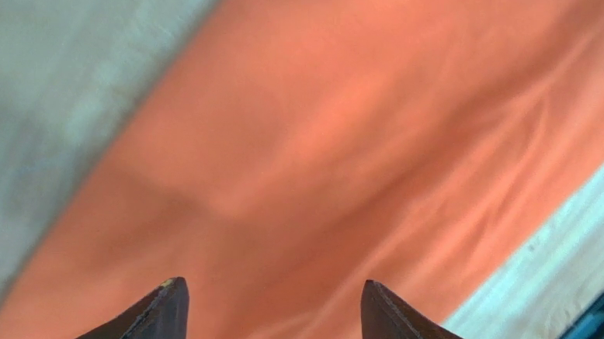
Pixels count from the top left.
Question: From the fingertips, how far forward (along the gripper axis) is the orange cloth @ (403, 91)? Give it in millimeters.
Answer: Looks like 93 millimeters.

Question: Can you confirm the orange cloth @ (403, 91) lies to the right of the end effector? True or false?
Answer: True.

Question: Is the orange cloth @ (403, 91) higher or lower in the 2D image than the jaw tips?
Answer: The orange cloth @ (403, 91) is higher in the 2D image.

